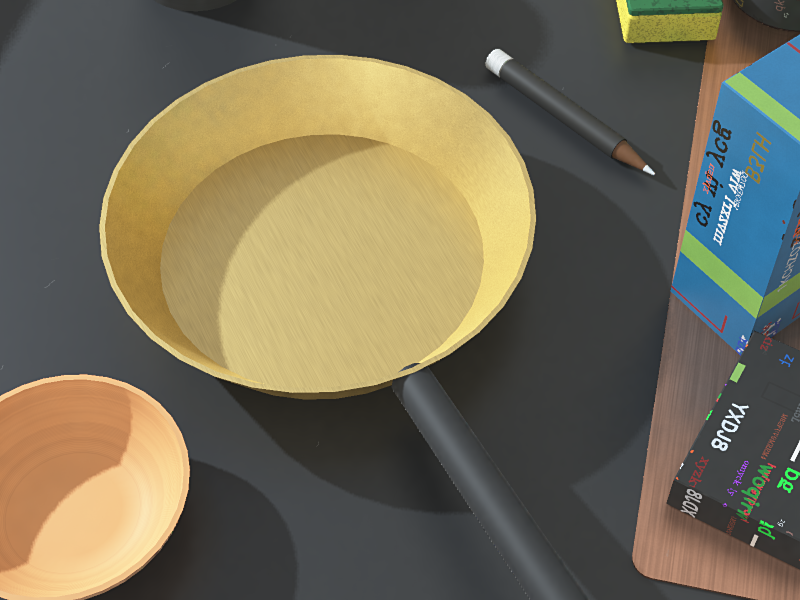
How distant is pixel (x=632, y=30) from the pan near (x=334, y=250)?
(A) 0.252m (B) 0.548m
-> (A) 0.252m
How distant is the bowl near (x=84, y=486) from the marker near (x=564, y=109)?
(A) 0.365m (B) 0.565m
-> (A) 0.365m
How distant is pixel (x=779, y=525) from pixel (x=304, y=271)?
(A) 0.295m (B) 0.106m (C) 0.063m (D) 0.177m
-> (A) 0.295m
